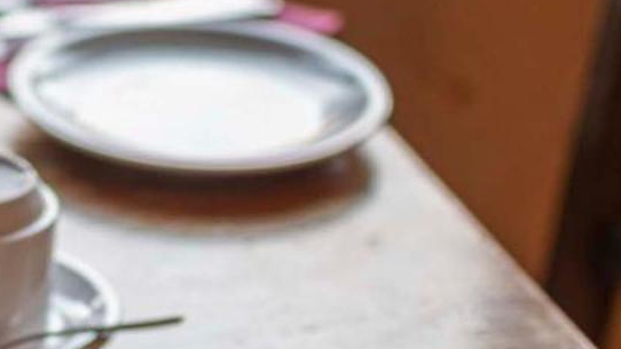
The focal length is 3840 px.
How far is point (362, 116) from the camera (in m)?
1.93
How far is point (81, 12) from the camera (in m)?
2.04
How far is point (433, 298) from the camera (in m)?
1.78
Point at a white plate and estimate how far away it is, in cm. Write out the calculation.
Pixel: (202, 95)
Edges: (9, 86), (390, 104)
Size in pixels = sqrt((390 - 9)^2 + (104 - 86)^2) = 381 px
Physical size ≈ 19.5 cm
Depth = focal length * physical size / size in pixels = 3840 * 19.5 / 381 = 196.5 cm
